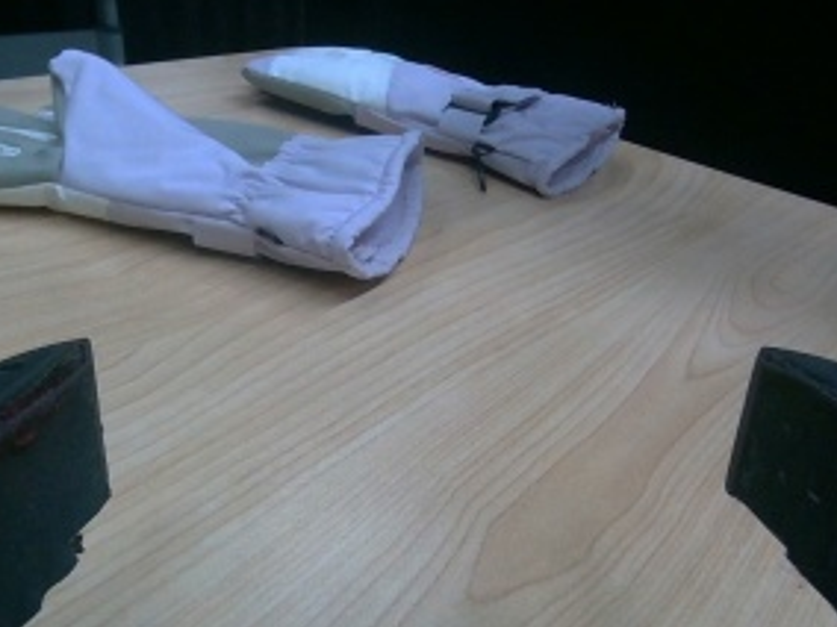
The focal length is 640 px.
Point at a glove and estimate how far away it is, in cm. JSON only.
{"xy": [531, 133], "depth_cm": 34.7}
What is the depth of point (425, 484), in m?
0.173
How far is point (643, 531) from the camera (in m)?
0.167
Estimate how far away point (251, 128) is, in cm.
33.0
